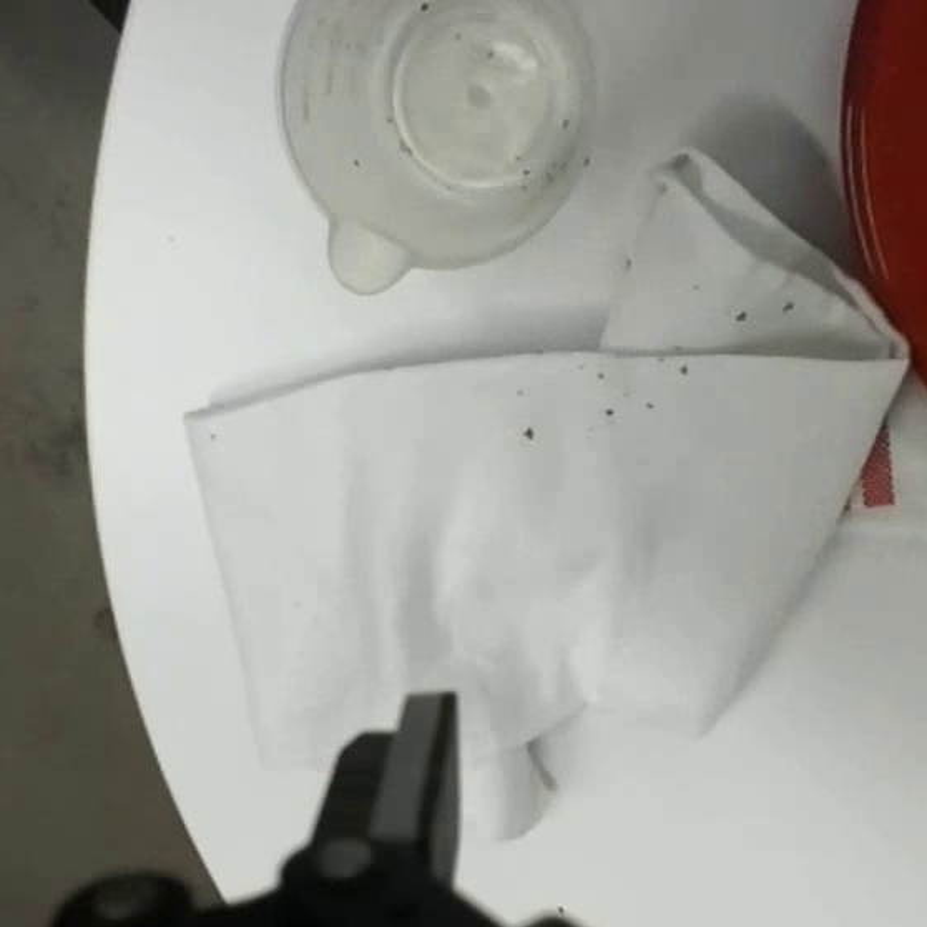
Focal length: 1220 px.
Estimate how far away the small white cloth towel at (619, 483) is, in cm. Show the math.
Actual span ≈ 27.8 cm
Opposite edges: (245, 681), (899, 335)
Span in the image = √((899 - 245)² + (681 - 335)²) = 740 px
Depth = focal length × actual span / span in the image = 1220 × 27.8 / 740 = 45.8 cm
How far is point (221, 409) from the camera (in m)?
0.444
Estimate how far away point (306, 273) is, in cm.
42.3
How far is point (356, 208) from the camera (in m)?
0.343
